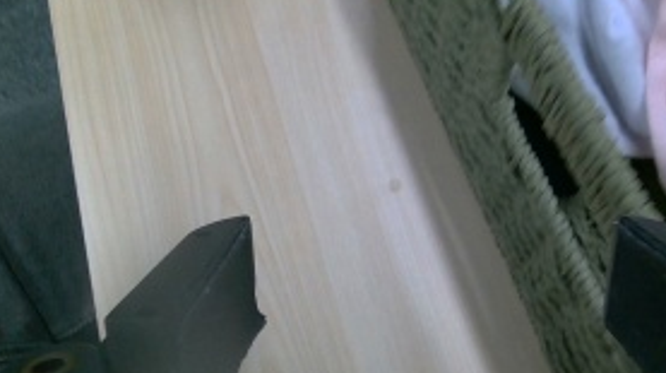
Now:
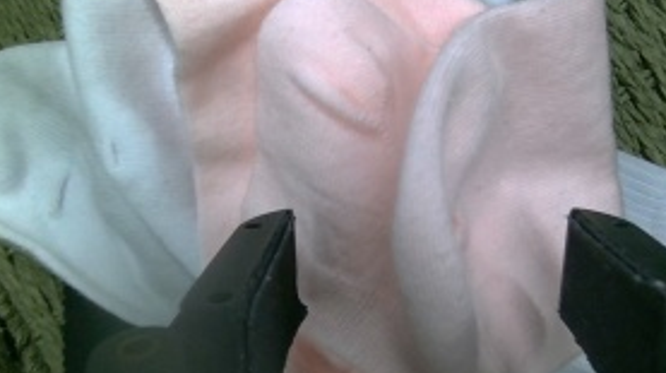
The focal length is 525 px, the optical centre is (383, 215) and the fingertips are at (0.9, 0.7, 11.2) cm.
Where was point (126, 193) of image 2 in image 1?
[612, 49]
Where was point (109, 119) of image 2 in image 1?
[614, 6]
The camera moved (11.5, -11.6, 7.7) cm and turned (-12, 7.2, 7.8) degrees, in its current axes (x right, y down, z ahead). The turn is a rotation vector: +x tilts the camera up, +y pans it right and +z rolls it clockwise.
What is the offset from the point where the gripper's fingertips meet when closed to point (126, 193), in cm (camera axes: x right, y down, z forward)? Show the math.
Match in image 1: (612, 49)
Lens distortion: small
Corrected for the turn = (612, 49) rotated by (12, -7.2, -7.8) degrees = (522, -99)
Disparity in x = 522 − 126 = 396 px
Pixels from centre = 522 − 383 = 139 px
Depth = (focal length × move right − pixels from centre × move ahead) ÷ disparity = (525 × 11.5 − 139 × 7.7) ÷ 396 = (6037.5 − 1070.3) ÷ 396 = 4967.2 ÷ 396 = 12.5 cm
Right of the camera = (x − centre x) × depth ÷ focal length = (126 − 383) × 12.5 ÷ 525 = -6.1 cm
Down from the camera = (y − centre y) × depth ÷ focal length = (193 − 215) × 12.5 ÷ 525 = -0.5 cm
From the fingertips = (right, down, depth) − fingertips = (-6.1, -0.5, 12.5) − (0.9, 0.7, 11.2) = (-7.0, -1.2, 1.3) cm
Between the fingers? no
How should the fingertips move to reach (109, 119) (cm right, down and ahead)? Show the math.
Match in image 1: (614, 6)
Lens distortion: small
Corrected for the turn = (614, 6) rotated by (12, -7.2, -7.8) degrees = (521, -150)
Disparity in x = 521 − 109 = 412 px
Pixels from centre = 521 − 383 = 138 px
Depth = (focal length × move right − pixels from centre × move ahead) ÷ disparity = (525 × 11.5 − 138 × 7.7) ÷ 412 = (6037.5 − 1062.6) ÷ 412 = 4974.9 ÷ 412 = 12.1 cm
Right of the camera = (x − centre x) × depth ÷ focal length = (109 − 383) × 12.1 ÷ 525 = -6.3 cm
Down from the camera = (y − centre y) × depth ÷ focal length = (119 − 215) × 12.1 ÷ 525 = -2.2 cm
From the fingertips = (right, down, depth) − fingertips = (-6.3, -2.2, 12.1) − (0.9, 0.7, 11.2) = (-7.2, -2.9, 0.9) cm
Between the fingers? no
